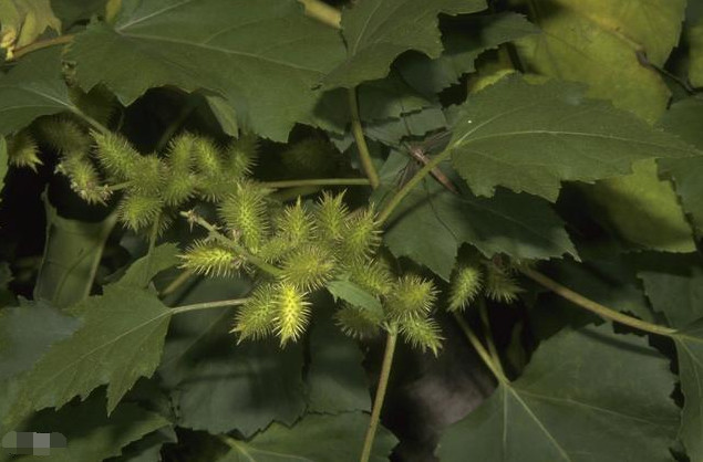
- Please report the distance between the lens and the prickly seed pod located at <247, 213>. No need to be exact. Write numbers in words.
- Eighteen inches
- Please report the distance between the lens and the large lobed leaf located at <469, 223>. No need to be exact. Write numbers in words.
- Twenty inches
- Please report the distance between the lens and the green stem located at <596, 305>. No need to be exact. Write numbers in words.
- Twenty-one inches
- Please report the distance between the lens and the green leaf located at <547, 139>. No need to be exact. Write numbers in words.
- Eighteen inches
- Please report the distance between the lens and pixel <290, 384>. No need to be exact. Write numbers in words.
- Twenty-two inches
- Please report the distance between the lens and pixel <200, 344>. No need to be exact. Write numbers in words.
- Twenty-two inches
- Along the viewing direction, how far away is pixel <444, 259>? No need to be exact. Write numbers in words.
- Twenty inches
